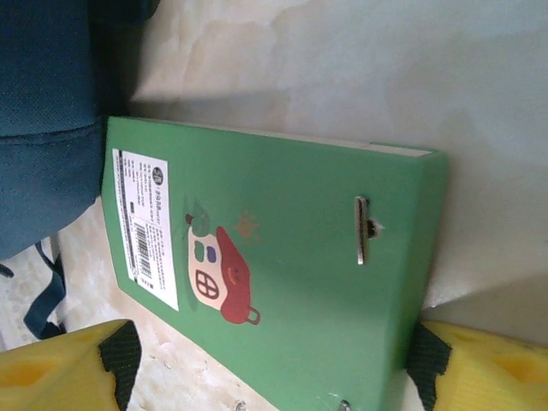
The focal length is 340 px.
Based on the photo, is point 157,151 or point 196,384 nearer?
point 157,151

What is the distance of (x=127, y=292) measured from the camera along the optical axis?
0.174 metres

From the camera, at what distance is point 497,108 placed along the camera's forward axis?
0.225 feet

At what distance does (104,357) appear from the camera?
0.076 meters

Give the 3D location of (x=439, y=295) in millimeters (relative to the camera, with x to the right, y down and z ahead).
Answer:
(42, 22, 84)

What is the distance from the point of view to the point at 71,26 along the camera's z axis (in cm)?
12.1

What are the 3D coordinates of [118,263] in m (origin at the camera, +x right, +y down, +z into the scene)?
(-0.080, 0.028, 0.173)

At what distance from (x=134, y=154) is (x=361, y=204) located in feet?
0.329

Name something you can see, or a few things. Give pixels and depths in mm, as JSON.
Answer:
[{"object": "green book", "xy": [282, 257], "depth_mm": 93}]

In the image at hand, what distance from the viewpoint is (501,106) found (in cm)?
6.8

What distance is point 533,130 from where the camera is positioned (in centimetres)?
6.6

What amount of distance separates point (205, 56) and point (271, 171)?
2.28 inches

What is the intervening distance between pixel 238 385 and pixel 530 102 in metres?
0.147

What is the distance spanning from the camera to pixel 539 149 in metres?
0.066

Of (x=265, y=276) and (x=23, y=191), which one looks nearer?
(x=265, y=276)

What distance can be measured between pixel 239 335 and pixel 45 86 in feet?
0.367

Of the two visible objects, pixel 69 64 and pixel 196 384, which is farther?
pixel 196 384

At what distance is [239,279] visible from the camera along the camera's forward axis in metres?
0.108
